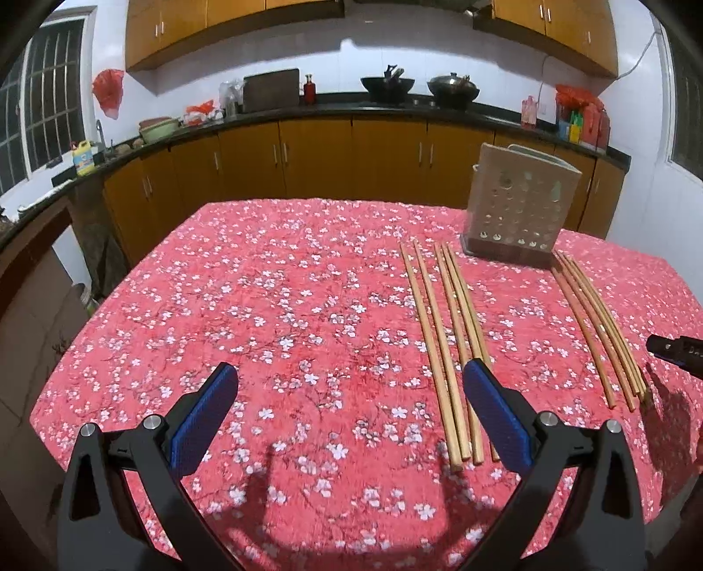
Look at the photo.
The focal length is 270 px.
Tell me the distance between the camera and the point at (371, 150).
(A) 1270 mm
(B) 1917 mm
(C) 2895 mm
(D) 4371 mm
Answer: A
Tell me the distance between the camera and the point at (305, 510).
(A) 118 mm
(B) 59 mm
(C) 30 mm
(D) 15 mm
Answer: A
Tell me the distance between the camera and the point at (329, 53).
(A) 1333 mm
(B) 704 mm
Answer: A
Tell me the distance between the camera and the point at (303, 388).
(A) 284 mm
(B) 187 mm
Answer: B
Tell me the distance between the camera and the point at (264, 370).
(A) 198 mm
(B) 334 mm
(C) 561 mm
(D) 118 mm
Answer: A
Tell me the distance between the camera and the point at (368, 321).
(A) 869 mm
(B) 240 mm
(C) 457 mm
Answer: B
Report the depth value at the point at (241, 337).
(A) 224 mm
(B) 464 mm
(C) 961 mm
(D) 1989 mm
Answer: A
